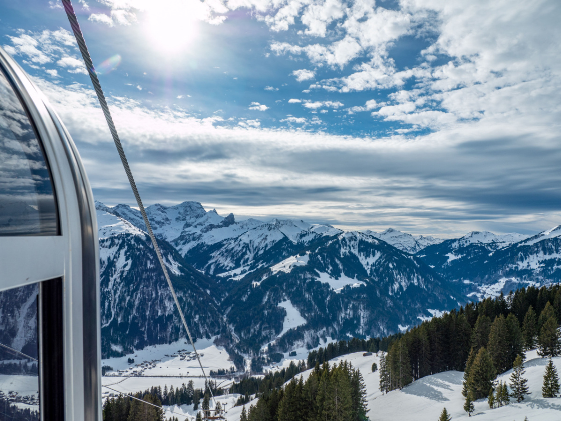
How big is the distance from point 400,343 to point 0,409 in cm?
7182

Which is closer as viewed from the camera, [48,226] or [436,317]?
[48,226]

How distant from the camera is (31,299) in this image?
260 centimetres

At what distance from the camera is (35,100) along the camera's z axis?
2.90m

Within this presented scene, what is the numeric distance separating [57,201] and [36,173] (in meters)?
0.30

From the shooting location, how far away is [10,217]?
7.82 feet

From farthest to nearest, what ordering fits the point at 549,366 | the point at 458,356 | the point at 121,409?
the point at 458,356, the point at 121,409, the point at 549,366

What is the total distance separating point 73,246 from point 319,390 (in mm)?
45340

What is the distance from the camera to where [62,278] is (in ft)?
9.12

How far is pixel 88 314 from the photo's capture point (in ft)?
9.93

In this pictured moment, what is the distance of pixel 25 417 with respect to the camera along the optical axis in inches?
100

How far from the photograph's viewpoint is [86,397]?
115 inches

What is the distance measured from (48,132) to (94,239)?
1164 millimetres

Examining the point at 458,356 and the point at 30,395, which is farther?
the point at 458,356

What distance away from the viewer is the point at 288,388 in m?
44.6

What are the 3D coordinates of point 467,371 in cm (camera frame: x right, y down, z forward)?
(3287, 2819, 5250)

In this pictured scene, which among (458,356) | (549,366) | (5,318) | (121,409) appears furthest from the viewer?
(458,356)

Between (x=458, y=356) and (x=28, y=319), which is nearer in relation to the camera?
(x=28, y=319)

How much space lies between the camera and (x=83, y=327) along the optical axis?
2.94 m

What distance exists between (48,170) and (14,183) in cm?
40

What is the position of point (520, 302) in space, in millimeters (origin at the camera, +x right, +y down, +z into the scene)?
(60286, 23232, 75250)

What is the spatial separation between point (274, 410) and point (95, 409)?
5367 cm

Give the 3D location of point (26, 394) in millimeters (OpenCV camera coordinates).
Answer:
(-2204, 1591, 2594)
